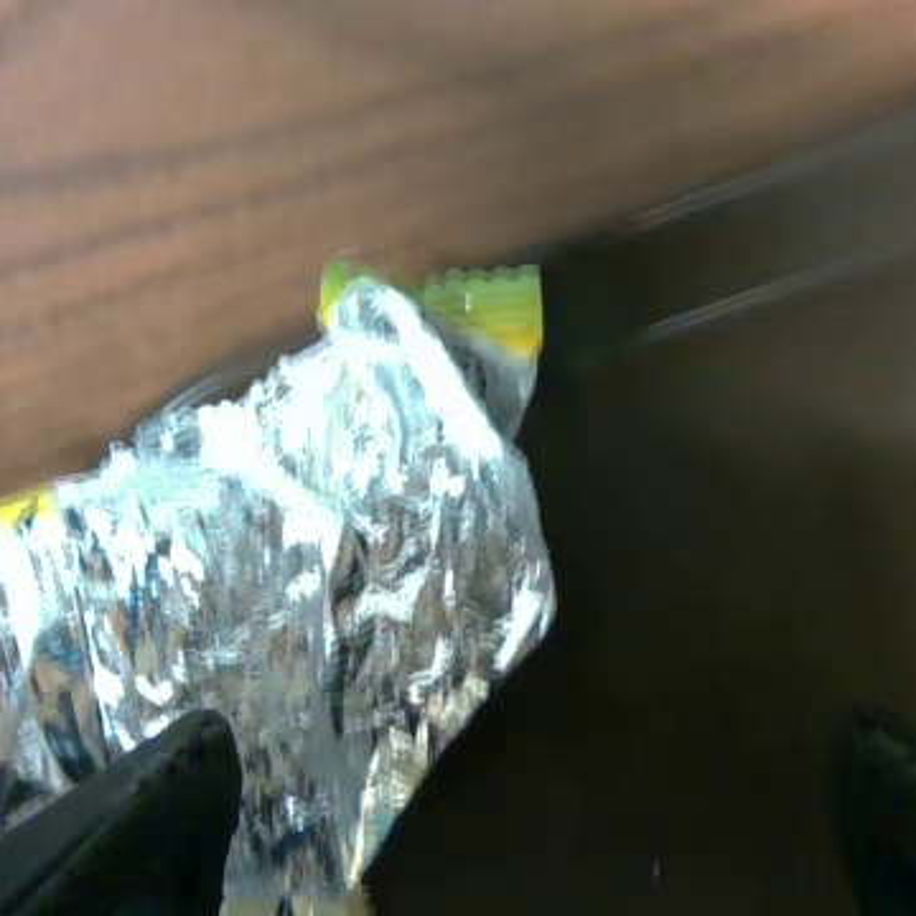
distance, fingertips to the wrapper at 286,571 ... 4 cm
